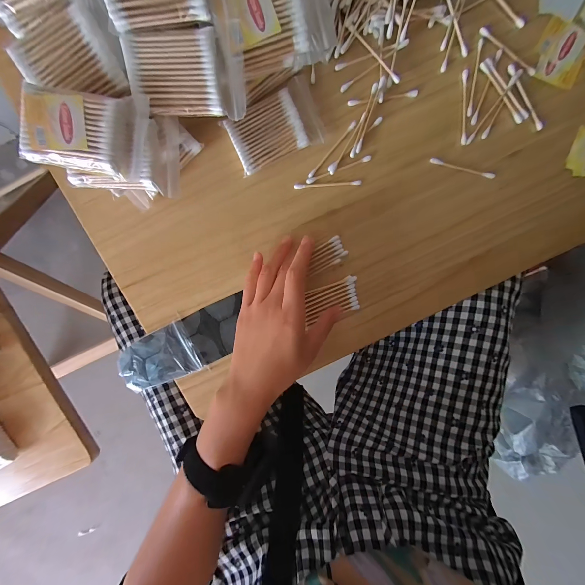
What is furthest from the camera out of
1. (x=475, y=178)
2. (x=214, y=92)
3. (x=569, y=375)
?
(x=569, y=375)

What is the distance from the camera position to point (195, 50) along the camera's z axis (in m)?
0.194

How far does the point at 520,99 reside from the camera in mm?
264

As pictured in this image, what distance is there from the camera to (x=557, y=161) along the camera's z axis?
28.1 cm

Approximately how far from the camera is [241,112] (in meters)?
0.211

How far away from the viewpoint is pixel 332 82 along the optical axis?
0.257 metres

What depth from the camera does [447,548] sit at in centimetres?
24.8

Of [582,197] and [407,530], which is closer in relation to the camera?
[407,530]

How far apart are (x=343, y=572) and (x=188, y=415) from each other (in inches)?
8.52

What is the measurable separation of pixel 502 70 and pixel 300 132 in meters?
0.220

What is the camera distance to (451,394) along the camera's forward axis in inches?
11.86

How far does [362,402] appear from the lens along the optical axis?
14.05 inches

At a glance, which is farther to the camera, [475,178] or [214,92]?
[475,178]

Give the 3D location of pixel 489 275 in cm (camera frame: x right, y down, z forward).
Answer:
(23.2, -2.0, 29.7)

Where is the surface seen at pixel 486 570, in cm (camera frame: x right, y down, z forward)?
(18.5, 26.6, 24.0)

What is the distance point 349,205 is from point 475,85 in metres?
0.174

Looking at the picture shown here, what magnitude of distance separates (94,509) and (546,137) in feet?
5.079

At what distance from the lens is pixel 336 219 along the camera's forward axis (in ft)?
0.920

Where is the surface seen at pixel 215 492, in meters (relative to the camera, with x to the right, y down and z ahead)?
(-0.065, 0.169, 0.213)

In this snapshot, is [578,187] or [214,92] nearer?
[214,92]

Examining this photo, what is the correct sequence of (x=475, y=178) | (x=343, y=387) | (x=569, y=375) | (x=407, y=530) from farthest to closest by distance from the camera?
(x=569, y=375)
(x=343, y=387)
(x=475, y=178)
(x=407, y=530)

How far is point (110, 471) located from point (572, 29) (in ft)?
4.843

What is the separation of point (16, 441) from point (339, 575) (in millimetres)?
398
